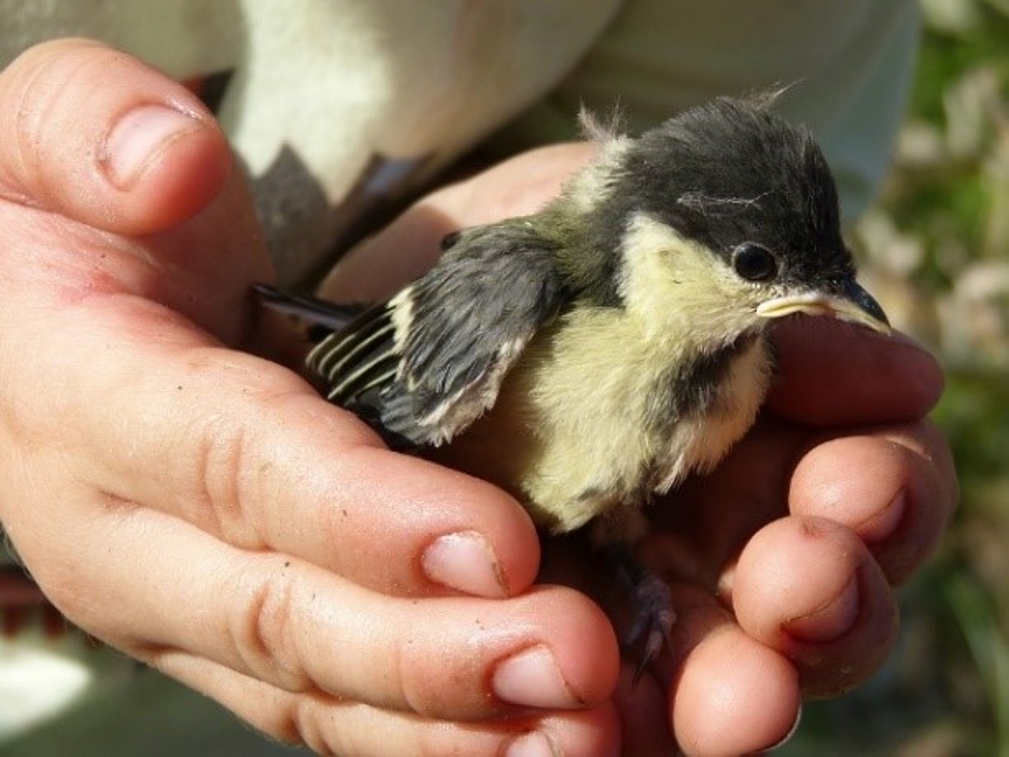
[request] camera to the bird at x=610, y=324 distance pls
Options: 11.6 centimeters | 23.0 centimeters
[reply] 23.0 centimeters
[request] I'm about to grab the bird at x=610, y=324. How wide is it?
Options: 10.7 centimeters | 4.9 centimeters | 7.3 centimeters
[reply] 4.9 centimeters
